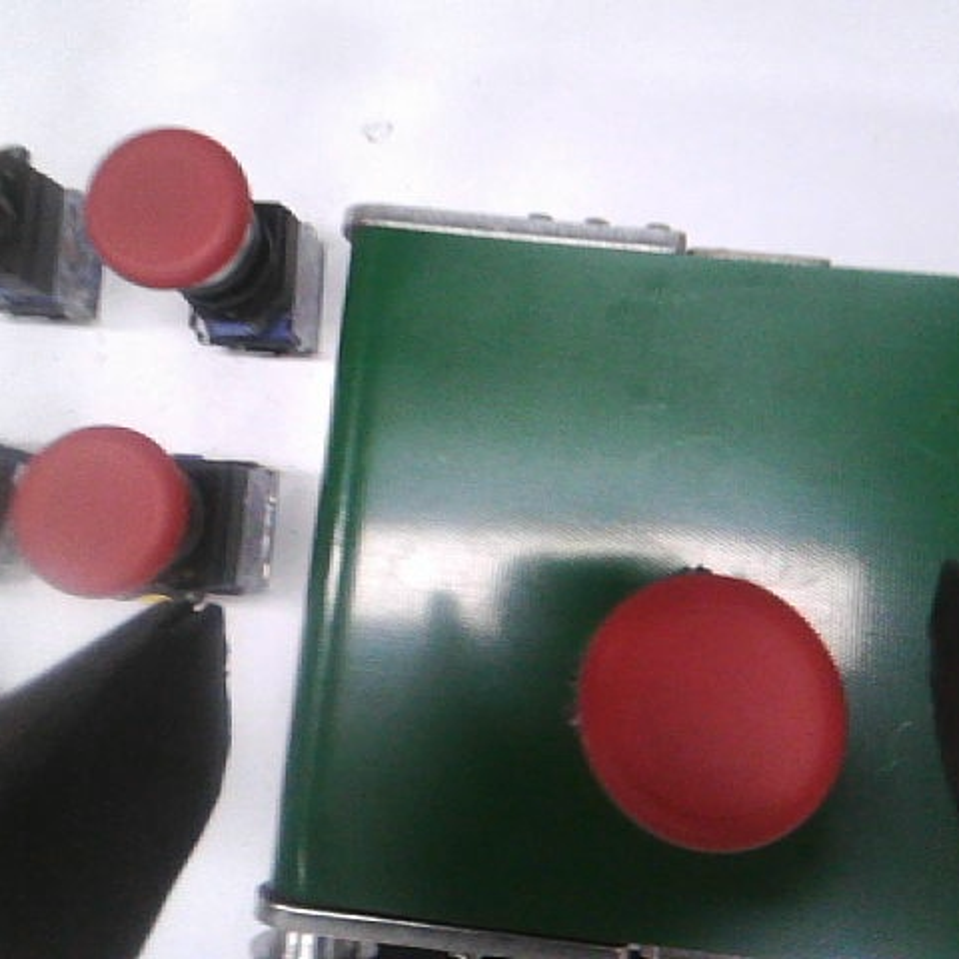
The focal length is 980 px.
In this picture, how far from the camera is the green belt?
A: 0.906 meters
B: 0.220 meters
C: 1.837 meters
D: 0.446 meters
B

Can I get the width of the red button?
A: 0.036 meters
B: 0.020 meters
A

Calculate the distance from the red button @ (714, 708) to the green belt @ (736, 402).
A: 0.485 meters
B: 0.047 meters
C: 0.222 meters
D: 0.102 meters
D

